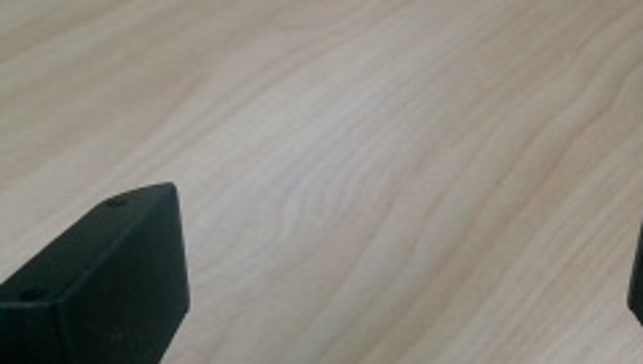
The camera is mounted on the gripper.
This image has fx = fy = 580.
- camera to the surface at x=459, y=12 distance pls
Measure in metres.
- Looks like 0.293 m.
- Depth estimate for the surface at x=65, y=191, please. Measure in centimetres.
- That's 23.8 cm.
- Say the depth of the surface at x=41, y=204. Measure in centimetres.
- Depth: 23.5 cm.
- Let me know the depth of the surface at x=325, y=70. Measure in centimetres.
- 27.2 cm or so.
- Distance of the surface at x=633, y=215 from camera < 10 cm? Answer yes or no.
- no
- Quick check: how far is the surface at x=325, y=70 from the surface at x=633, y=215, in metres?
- 0.152 m or so.
